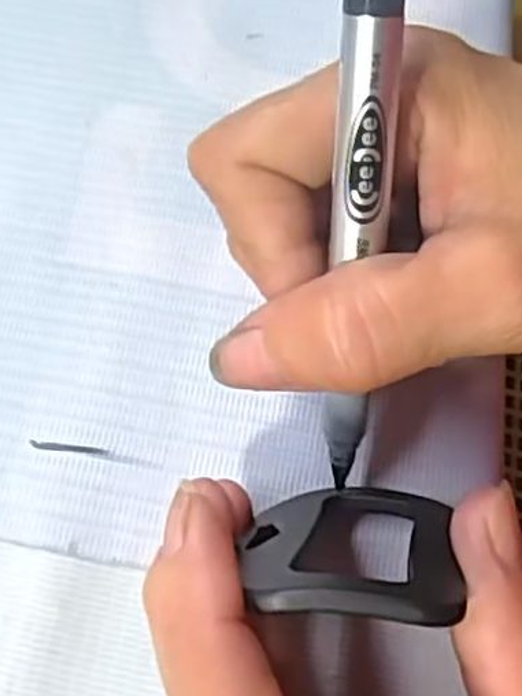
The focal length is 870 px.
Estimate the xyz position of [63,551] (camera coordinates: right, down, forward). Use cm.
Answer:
(-4.2, 4.2, 19.2)

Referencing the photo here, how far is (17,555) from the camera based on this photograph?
0.630 feet

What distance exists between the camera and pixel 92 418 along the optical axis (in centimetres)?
20.0

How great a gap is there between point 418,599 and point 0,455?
102mm

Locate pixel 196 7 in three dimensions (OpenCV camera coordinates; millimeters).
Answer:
(-18, -97, 236)

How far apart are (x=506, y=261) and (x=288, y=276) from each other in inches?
1.55

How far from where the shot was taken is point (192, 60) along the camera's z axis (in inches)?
9.07

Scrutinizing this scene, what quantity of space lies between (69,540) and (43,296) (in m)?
0.057

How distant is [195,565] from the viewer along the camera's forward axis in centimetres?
14.0

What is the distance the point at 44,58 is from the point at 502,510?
6.56 inches

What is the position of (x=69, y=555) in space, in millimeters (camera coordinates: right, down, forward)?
(-41, 43, 192)

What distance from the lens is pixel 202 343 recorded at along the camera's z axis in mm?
207

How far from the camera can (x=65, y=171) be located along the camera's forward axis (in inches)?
8.67

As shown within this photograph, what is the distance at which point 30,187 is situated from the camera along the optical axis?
8.62 inches

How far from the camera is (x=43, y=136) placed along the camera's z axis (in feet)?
0.733

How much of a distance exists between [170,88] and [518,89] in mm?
106

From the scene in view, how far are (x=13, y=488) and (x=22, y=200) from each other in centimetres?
7.1

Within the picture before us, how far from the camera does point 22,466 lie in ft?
0.646
